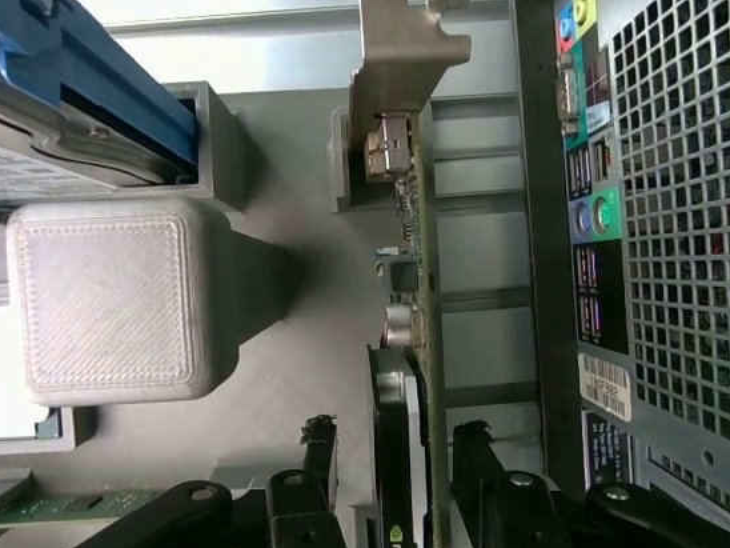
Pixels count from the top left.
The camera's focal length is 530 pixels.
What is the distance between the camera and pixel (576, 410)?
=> 20.1 cm
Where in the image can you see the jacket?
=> I can't spot any jacket.
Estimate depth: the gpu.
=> 13.7 cm
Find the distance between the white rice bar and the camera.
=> No white rice bar in view, so I can't say.
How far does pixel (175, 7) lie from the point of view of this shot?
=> 21.3 cm
